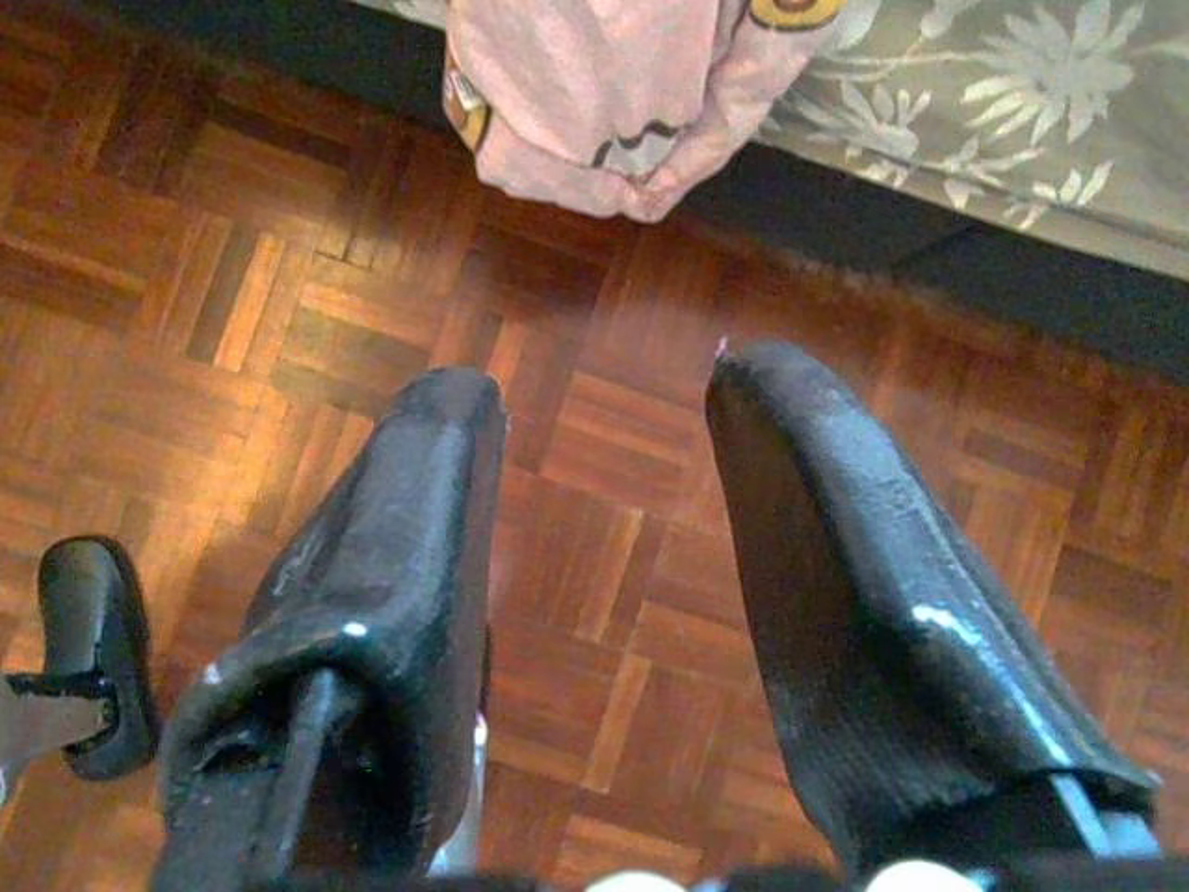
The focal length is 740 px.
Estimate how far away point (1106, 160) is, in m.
0.459
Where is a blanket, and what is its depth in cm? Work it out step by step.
Pixel: (595, 95)
Endpoints: (446, 111), (768, 111)
Size in the image = 768 - 446 = 322 px
Actual size ≈ 20.0 cm
Distance from the camera = focal length · actual size / size in the image = 740 · 20.0 / 322 = 46.0 cm
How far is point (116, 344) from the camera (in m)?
0.656
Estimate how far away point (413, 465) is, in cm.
6.7
